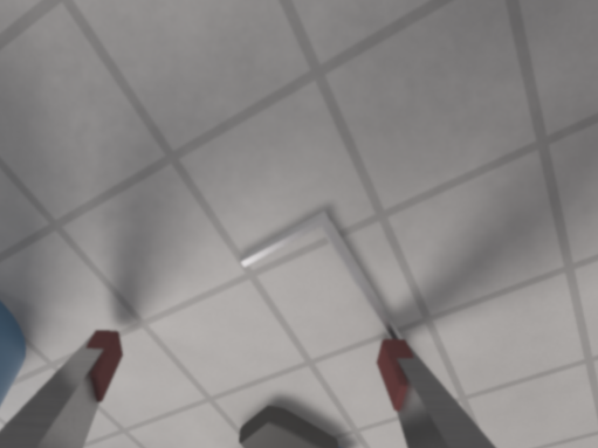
the hex key less than 10 cm from the end effector fingertips
A. No
B. Yes

B. Yes

how far is the hand from the plug at the finger tips
No need to be exact.

5 cm.

How far away does the surface at column 20, row 309 sit from the point where this was shot?
A. 12 cm
B. 22 cm
C. 6 cm

A. 12 cm

